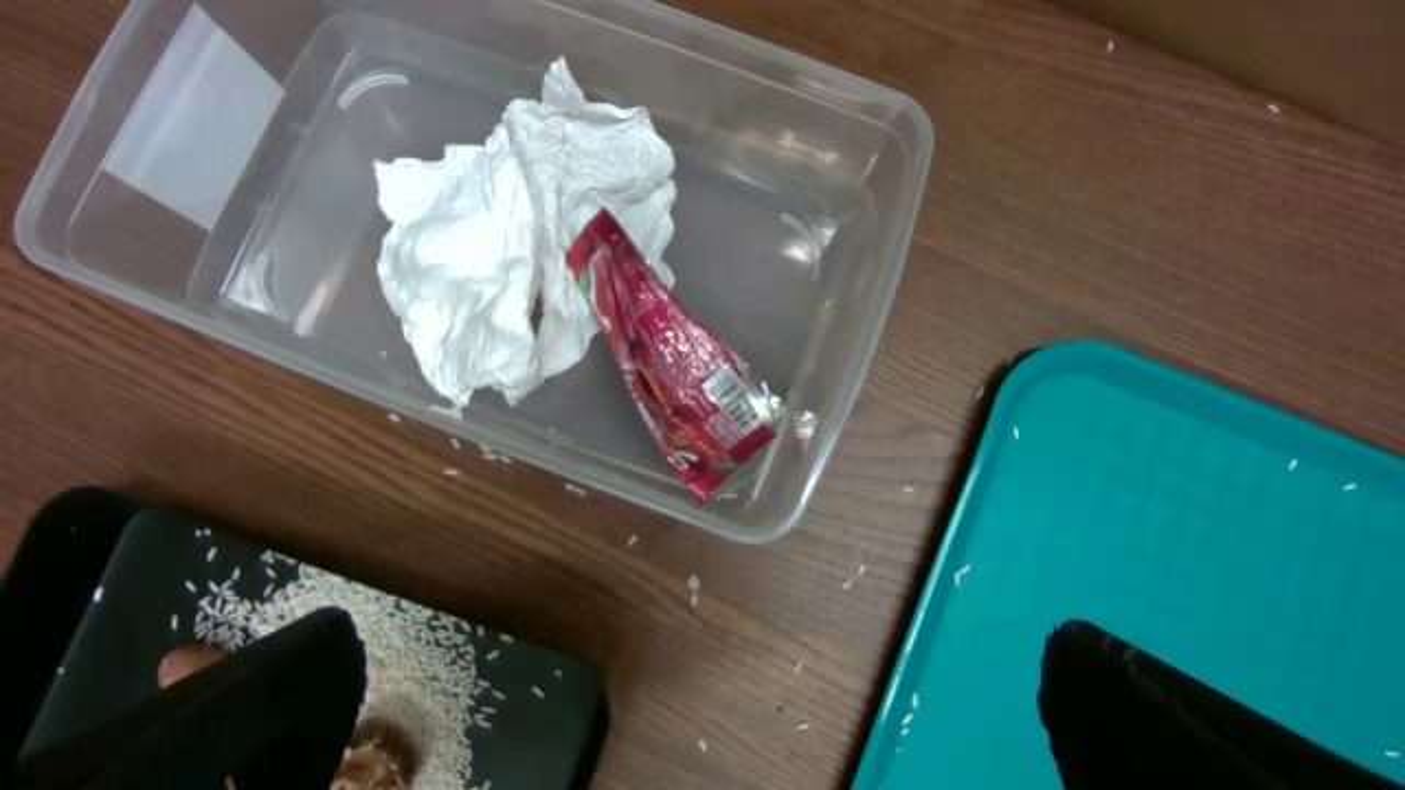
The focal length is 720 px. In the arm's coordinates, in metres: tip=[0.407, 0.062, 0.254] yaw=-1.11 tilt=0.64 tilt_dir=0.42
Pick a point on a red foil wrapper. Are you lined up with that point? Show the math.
Red foil wrapper: pixel (710, 413)
Going straight down, the gripper lands at: (688, 564)
Error right in the image: about 0.010 m
Error up in the image: about 0.071 m
Image right, in the arm's axes = (cos(yaw), sin(yaw)) = (cos(-1.11), sin(-1.11)) = (0.445, -0.896)
Image up, in the arm's axes = (-sin(yaw), cos(yaw)) = (0.896, 0.445)
Move = error right * image right + error up * image up = 0.010 * (0.445, -0.896) + 0.071 * (0.896, 0.445) = (0.068, 0.023) m
New position = tip + move = (0.407, 0.062) + (0.068, 0.023) = (0.475, 0.085) m
Distance to move = sqrt(0.068^2 + 0.023^2) = 0.072 m
Lined up (within 0.02 m)? 0.072 >= 0.02, so no
